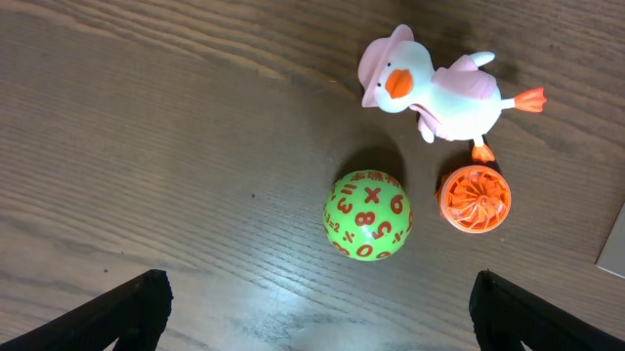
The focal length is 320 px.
What's the approach-axis offset to the orange ribbed wheel from the fingertips? Tell me briefly. 5.3in more.
hmm, the orange ribbed wheel... left of my hand or right? Answer in a sentence. I'm going with right.
